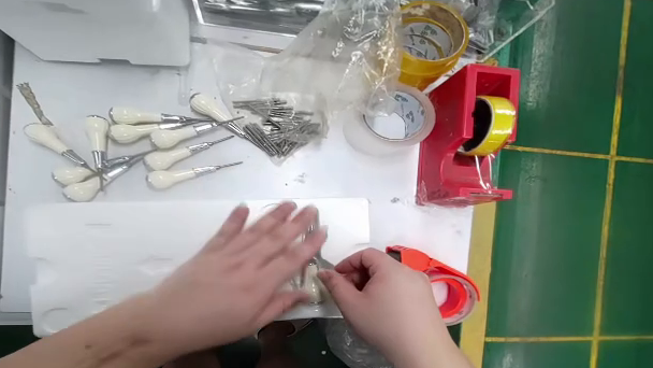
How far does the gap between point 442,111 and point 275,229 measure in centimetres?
31.9

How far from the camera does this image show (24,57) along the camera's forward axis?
436mm

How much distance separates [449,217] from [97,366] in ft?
1.482

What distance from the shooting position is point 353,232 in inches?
13.78

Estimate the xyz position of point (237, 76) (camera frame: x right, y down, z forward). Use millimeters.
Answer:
(-110, -171, 451)

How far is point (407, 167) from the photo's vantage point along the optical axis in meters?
0.487

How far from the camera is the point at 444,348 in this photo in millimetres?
225

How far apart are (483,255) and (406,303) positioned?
31.1cm

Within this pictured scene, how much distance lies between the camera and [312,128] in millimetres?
462

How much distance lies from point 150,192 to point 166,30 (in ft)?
0.753

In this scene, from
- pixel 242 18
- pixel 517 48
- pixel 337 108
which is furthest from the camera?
pixel 517 48

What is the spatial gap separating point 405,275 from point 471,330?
1.068 ft

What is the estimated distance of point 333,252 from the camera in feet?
1.118

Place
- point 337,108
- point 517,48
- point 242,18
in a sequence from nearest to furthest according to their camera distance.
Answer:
point 337,108, point 242,18, point 517,48

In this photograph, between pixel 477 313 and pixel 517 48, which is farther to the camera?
pixel 517 48

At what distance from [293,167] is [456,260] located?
29.8 centimetres

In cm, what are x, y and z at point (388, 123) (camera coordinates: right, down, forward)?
(8.6, -10.6, 49.3)

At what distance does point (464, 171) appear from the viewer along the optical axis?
0.444 metres

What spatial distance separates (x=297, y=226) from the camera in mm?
282

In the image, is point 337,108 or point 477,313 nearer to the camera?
point 337,108

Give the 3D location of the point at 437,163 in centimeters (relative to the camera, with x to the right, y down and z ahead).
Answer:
(14.2, -3.2, 44.5)

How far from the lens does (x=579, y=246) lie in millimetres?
540

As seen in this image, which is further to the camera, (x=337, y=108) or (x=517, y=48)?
(x=517, y=48)
